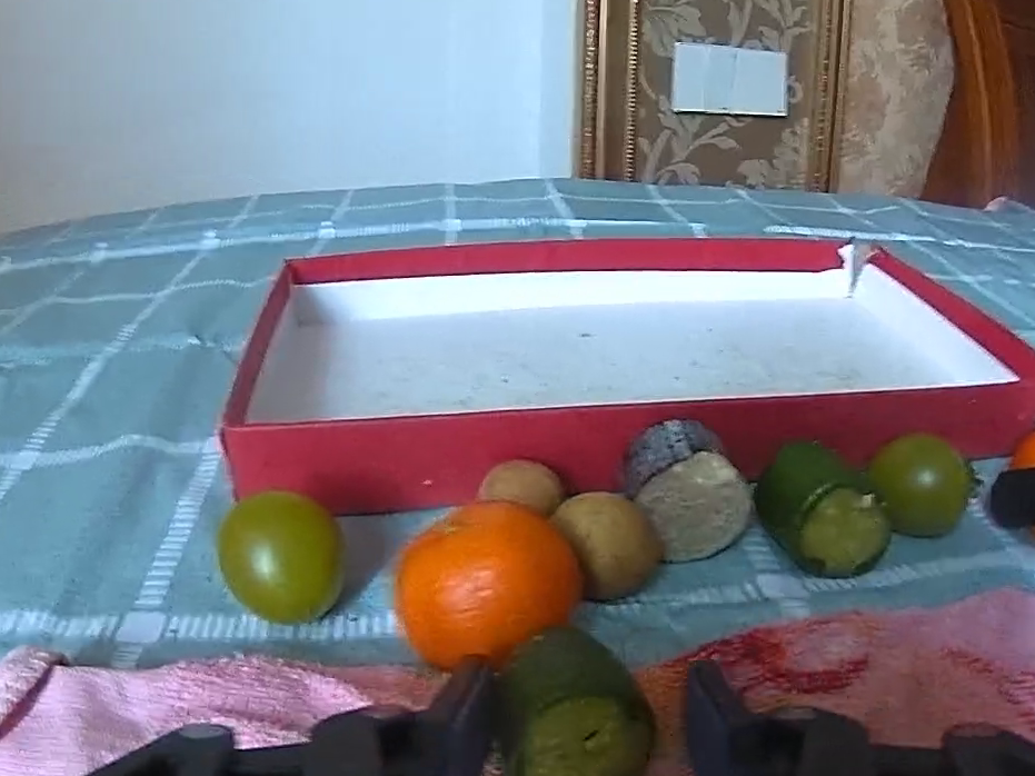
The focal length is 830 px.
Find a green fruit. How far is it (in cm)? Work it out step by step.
Pixel: (279, 546)
Endpoints: (280, 491), (280, 623)
Apparent size = 623 − 491 = 132 px
Real size ≈ 3.4 cm
Depth = focal length × real size / apparent size = 830 × 3.4 / 132 = 21.4 cm
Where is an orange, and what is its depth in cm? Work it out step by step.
Pixel: (489, 576)
Endpoints: (406, 632), (561, 534)
Apparent size = √((561 − 406)² + (632 − 534)²) = 183 px
Real size ≈ 4.2 cm
Depth = focal length × real size / apparent size = 830 × 4.2 / 183 = 19.0 cm
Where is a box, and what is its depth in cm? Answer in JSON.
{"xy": [390, 375], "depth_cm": 34.3}
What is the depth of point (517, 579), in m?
0.180
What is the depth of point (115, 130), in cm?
76.5
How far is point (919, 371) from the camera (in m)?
0.375
